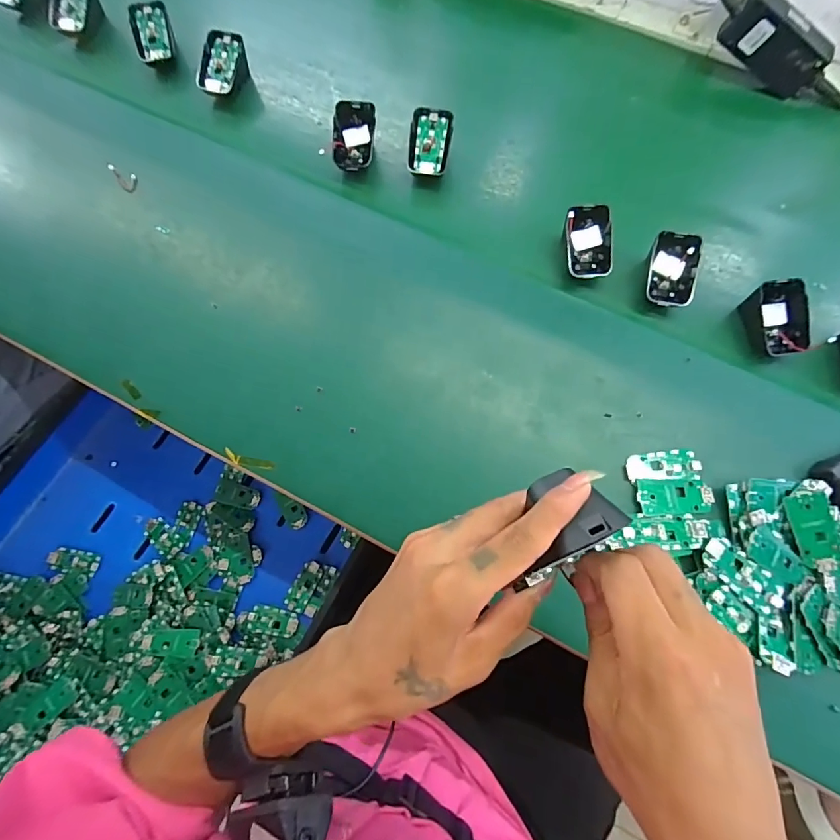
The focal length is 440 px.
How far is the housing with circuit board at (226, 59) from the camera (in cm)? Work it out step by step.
Endpoints: (222, 30), (222, 97)
Actual size ≈ 7.8 cm
Size in pixels = 97 − 30 = 67 px
Distance = focal length × actual size ÷ size in pixels = 440 × 7.8 ÷ 67 = 51.2 cm
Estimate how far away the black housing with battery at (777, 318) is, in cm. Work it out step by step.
Endpoints: (774, 280), (774, 358)
Actual size ≈ 7.4 cm
Size in pixels = 358 − 280 = 78 px
Distance = focal length × actual size ÷ size in pixels = 440 × 7.4 ÷ 78 = 41.7 cm
